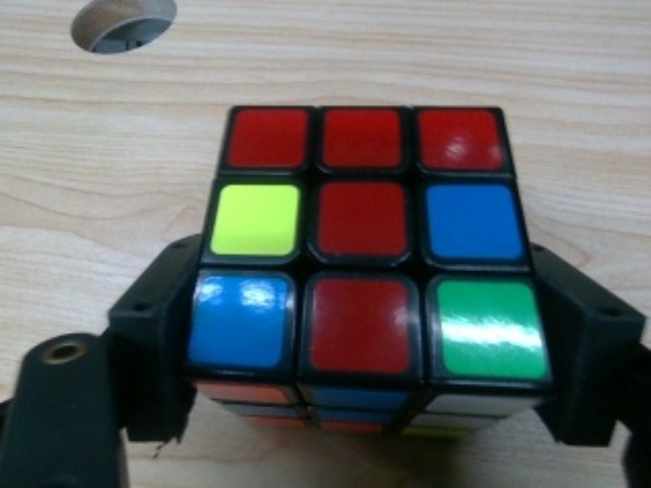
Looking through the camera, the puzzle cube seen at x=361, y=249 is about 7 cm away.
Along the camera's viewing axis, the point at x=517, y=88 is 17 cm out.
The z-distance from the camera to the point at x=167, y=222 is 14 cm.
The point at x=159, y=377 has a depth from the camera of 6 cm.
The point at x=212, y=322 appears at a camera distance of 7 cm.
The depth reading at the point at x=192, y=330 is 7 cm.
